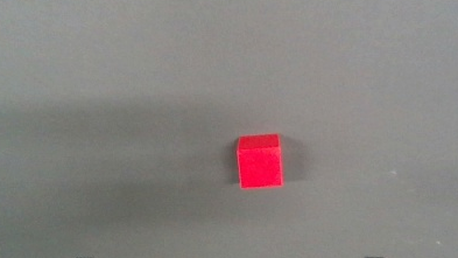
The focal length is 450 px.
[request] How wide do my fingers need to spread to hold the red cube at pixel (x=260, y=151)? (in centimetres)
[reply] The red cube at pixel (x=260, y=151): about 3.5 centimetres.
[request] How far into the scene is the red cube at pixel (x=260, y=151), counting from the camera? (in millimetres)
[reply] It's 367 millimetres away.
